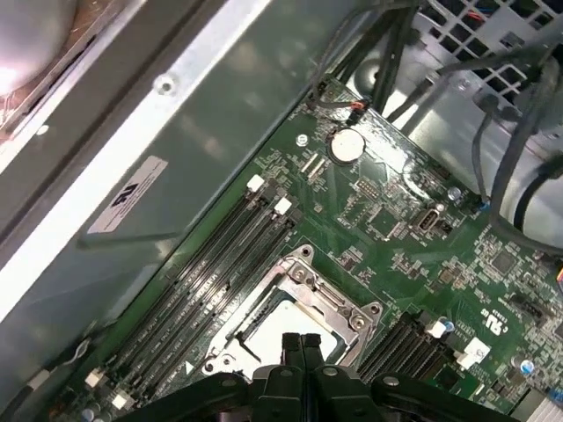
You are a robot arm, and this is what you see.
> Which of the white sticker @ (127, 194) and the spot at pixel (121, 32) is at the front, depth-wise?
spot at pixel (121, 32)
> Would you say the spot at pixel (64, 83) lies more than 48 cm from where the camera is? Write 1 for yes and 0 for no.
0
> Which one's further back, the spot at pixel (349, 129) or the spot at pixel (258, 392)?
spot at pixel (349, 129)
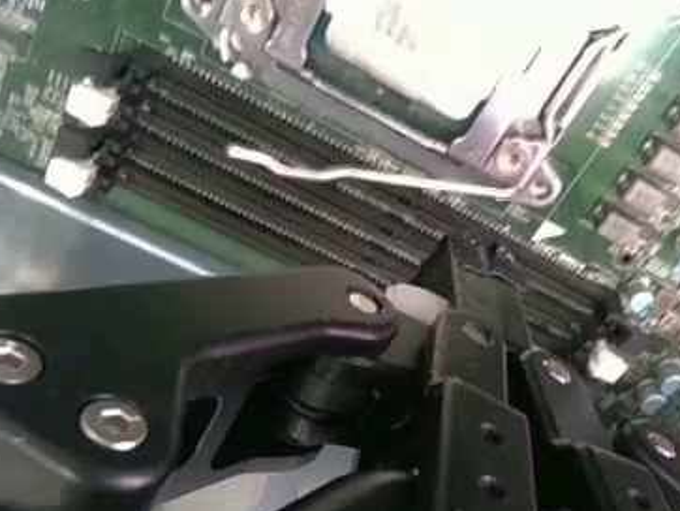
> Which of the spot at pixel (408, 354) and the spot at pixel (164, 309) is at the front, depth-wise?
spot at pixel (164, 309)
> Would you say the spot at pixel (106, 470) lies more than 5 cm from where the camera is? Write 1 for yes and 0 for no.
1
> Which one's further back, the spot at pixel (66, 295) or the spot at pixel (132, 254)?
spot at pixel (132, 254)
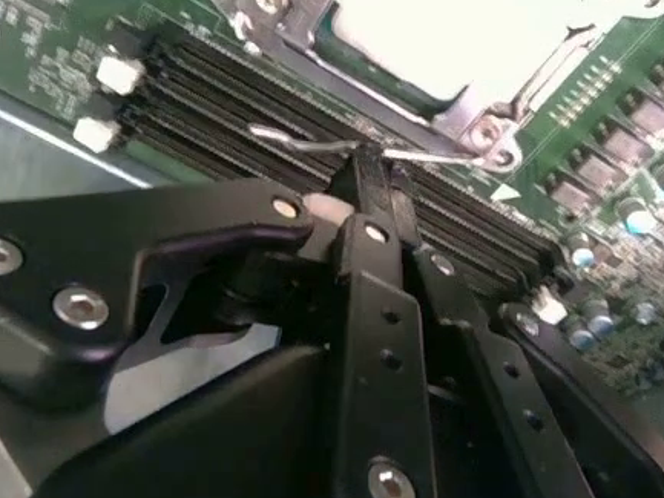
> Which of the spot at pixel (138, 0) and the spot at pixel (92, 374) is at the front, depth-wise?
spot at pixel (92, 374)
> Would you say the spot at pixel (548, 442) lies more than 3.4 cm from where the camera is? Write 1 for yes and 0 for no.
1
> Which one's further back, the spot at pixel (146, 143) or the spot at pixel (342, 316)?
spot at pixel (146, 143)
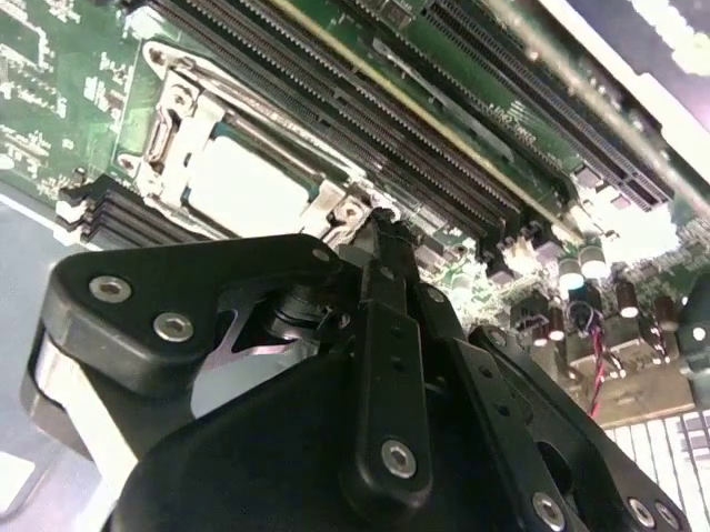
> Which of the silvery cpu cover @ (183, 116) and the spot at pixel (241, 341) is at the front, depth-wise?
spot at pixel (241, 341)
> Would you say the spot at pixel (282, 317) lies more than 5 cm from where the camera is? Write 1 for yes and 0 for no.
1
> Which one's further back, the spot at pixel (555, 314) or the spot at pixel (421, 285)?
spot at pixel (555, 314)
